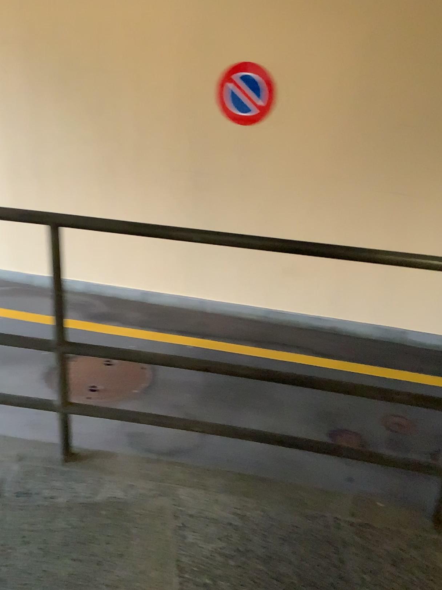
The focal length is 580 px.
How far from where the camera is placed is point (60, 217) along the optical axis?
179 centimetres

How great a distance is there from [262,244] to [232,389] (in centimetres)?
273

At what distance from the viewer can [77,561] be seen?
173 cm

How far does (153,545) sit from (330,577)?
1.80ft

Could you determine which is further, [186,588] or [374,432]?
[374,432]

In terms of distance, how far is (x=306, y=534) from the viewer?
6.18ft

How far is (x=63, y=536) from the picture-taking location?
5.94ft

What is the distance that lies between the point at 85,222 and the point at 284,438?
933 mm

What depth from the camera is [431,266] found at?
1.51 metres

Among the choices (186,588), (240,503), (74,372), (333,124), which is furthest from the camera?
(333,124)

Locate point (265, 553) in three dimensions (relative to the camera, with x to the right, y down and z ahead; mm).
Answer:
(138, 805, 1802)

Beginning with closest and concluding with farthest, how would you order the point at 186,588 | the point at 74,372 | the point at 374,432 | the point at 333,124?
the point at 186,588, the point at 374,432, the point at 74,372, the point at 333,124

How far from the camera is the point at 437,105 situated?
4496 millimetres

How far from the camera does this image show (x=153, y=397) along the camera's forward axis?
4393 mm

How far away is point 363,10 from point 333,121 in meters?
0.84

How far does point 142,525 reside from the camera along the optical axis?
1.87 meters

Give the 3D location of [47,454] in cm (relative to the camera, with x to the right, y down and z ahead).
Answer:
(-65, 60, 216)

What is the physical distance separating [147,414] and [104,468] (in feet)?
1.05

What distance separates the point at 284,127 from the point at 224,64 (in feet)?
2.38

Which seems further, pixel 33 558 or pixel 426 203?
pixel 426 203

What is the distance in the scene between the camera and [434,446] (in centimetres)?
370

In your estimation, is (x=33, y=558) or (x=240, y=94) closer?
(x=33, y=558)

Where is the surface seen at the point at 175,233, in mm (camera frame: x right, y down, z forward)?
(-142, -190, 1791)
